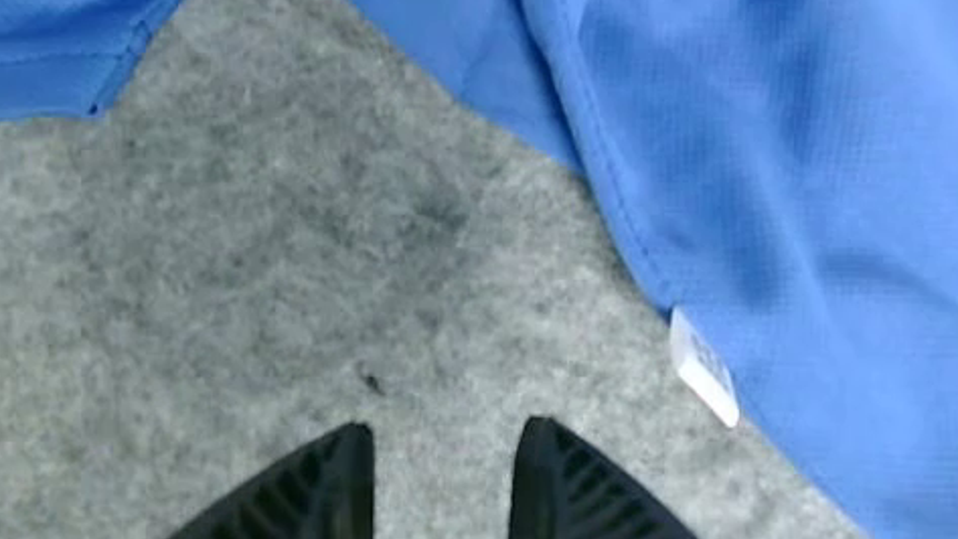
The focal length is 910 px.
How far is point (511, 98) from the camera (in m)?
0.176
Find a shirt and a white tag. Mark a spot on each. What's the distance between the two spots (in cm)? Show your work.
Shirt: at (794, 98), depth ≈ 17.4 cm
White tag: at (703, 365), depth ≈ 16.8 cm
Gap across the image ≈ 5.4 cm
Depth gap = 17.4 - 16.8 = 0.6 cm
Total distance = √(gap across the image² + depth gap²) = √(5.4² + 0.6²) = 5.4 cm
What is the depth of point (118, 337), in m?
0.167
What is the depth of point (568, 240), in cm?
17.4
